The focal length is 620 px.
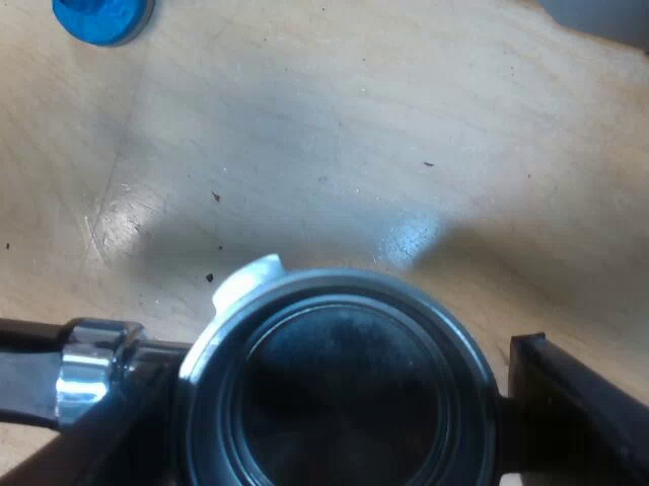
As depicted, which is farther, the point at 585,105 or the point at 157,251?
the point at 157,251

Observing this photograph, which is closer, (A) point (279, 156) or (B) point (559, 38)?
(B) point (559, 38)

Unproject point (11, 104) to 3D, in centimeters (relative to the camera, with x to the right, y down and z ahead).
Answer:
(-16.6, -7.7, 32.2)

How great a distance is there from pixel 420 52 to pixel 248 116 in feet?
0.270

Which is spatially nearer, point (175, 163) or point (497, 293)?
point (497, 293)

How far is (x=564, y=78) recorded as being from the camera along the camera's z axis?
25.0cm

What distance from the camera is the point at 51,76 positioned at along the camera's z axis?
1.034ft

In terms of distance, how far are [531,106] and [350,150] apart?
0.077m

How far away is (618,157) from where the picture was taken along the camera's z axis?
0.806 feet

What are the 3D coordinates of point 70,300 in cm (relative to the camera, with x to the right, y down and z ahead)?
(-13.4, 2.4, 31.9)

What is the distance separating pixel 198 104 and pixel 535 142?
15.4 centimetres

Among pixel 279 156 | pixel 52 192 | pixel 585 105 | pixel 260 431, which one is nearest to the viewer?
pixel 260 431

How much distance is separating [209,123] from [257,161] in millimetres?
30

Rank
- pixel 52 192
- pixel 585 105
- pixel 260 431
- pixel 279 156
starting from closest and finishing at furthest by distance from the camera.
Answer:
pixel 260 431 → pixel 585 105 → pixel 279 156 → pixel 52 192

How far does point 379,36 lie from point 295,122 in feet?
0.170

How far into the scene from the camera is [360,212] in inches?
10.83

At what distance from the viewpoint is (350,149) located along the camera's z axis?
275 millimetres

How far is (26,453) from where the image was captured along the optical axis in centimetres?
33.0

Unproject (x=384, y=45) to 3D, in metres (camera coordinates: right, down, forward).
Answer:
(0.022, -0.090, 0.269)

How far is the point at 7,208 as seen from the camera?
1.071 feet

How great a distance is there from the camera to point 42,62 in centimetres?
31.6

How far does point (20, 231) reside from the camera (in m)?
0.325

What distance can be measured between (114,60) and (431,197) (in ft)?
0.556
